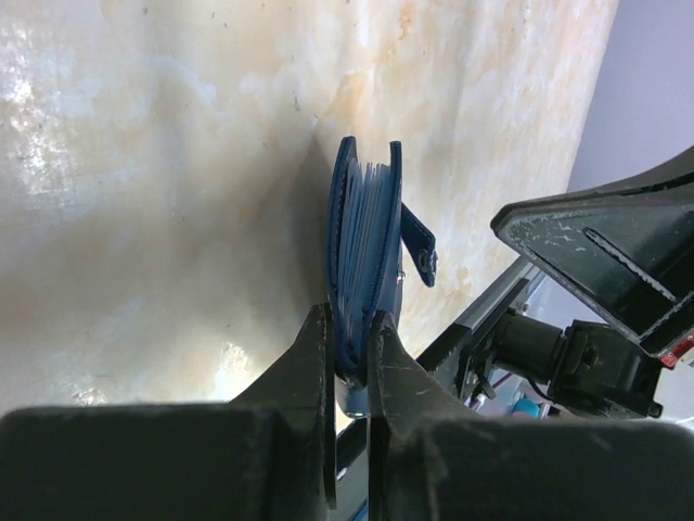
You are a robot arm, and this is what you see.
The camera's distance to the spot at pixel (666, 321) comes out to 19.4 cm.
The spot at pixel (35, 319) sits 10.3 cm from the camera.
The straight-line distance between the spot at pixel (35, 319) and the spot at pixel (336, 195) is 8.3 cm.
Between the spot at pixel (336, 195) and the spot at pixel (423, 56), the lens is nearest to the spot at pixel (336, 195).
Of the spot at pixel (33, 360) and the spot at pixel (664, 220), the one in front from the camera's view is the spot at pixel (33, 360).
